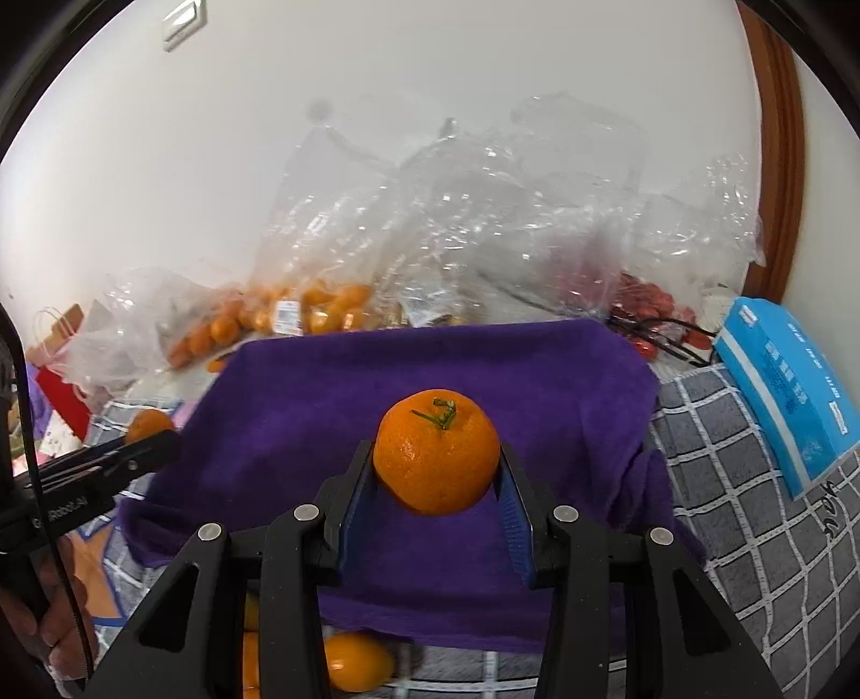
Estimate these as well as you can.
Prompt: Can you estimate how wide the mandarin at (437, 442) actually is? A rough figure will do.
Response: Just about 41 mm.

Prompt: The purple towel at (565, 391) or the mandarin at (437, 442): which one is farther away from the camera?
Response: The purple towel is more distant.

